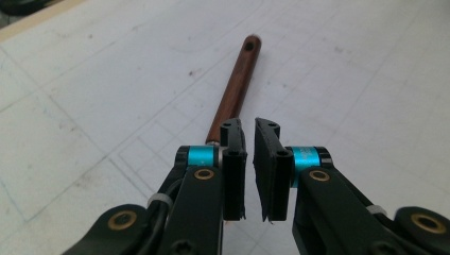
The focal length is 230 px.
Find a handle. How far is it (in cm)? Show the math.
Location: (234, 90)
Edge pixels: (226, 87), (244, 94)
Apparent size = sqrt((244 - 226)**2 + (94 - 87)**2) = 19 px
Physical size ~ 1.7 cm
Distance = focal length * physical size / apparent size = 230 * 1.7 / 19 = 20.6 cm
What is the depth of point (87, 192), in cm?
16.0
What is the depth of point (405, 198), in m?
0.140
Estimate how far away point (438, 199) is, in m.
0.138
